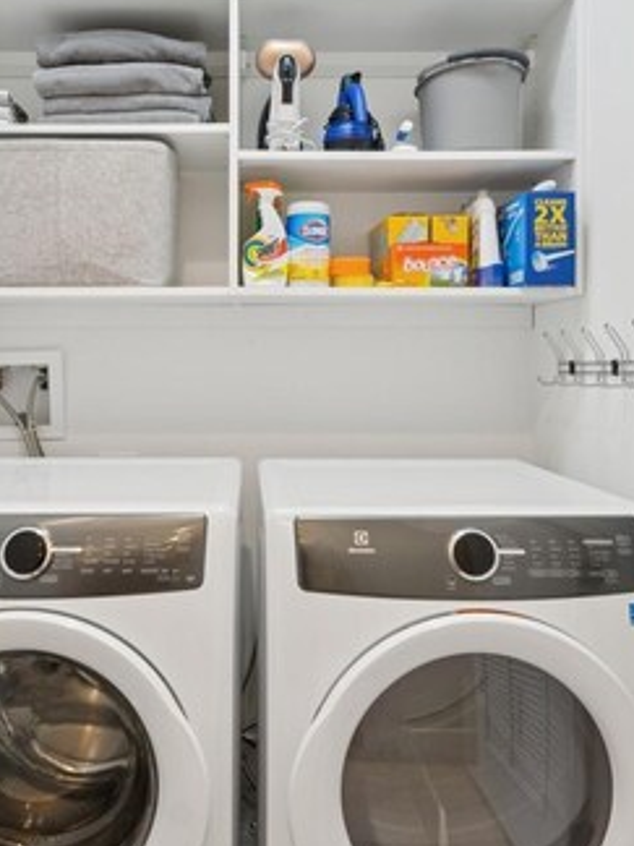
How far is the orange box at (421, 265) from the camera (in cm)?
152.1
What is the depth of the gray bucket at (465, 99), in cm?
152.2
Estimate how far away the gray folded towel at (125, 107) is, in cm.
147.6
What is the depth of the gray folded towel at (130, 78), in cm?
146.5
